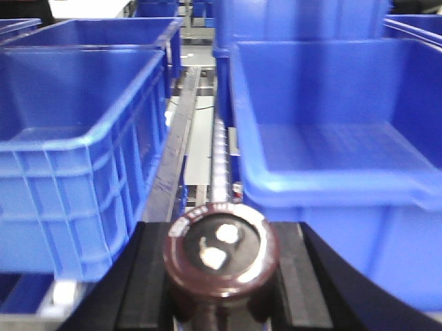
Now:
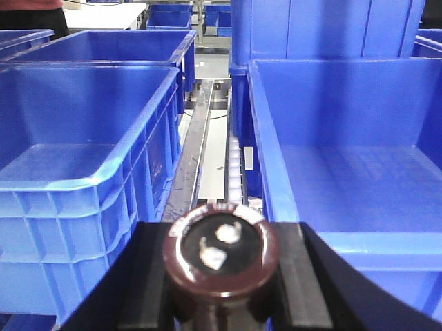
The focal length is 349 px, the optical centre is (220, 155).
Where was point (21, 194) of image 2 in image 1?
[20, 154]
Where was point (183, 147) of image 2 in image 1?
[170, 128]
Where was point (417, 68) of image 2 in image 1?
[388, 48]
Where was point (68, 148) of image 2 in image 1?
[59, 131]
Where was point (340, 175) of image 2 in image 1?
[317, 150]
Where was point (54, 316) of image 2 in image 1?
[53, 274]
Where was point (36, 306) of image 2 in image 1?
[35, 263]
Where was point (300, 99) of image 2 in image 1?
[280, 80]
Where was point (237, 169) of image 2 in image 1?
[222, 148]
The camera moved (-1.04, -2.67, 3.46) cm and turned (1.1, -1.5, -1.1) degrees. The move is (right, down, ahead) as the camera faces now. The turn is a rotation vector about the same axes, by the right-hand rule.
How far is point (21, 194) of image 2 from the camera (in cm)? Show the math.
Match in image 1: (20, 154)
Lens distortion: small
Without the rotation = (20, 154) rotated by (-1.1, 1.5, 1.1) degrees = (32, 157)
Shift in y = 157 − 194 = -37 px
Pixels from centre = 157 − 155 = 2 px
Depth = (focal length × move down − pixels from centre × move ahead) ÷ shift = (349 × (-2.67) − 2 × 3.46) ÷ (-37) = (-931.83 − 6.92) ÷ (-37) = -938.75 ÷ (-37) = 25.4 cm
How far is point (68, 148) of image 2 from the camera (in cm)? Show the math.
Match in image 1: (59, 131)
Lens distortion: small
Without the rotation = (59, 131) rotated by (-1.1, 1.5, 1.1) degrees = (71, 135)
Shift in y = 135 − 148 = -13 px
Pixels from centre = 135 − 155 = -20 px
Depth = (focal length × move down − pixels from centre × move ahead) ÷ shift = (349 × (-2.67) − (-20) × 3.46) ÷ (-13) = (-931.83 − (-69.2)) ÷ (-13) = -862.63 ÷ (-13) = 66.4 cm
